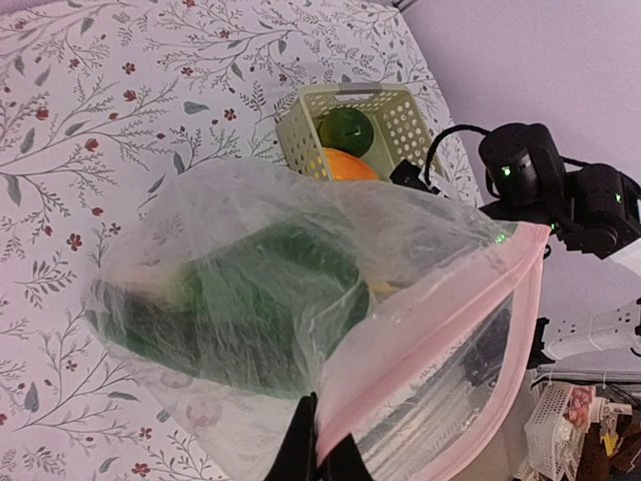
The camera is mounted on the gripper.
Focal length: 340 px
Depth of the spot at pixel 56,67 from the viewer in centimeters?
About 28.2cm.
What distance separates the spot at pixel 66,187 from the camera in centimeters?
About 28.4cm.
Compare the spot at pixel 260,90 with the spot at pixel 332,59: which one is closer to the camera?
The spot at pixel 260,90.
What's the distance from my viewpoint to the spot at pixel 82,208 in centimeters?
About 29.1cm.
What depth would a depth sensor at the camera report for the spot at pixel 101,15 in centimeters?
About 31.4cm.
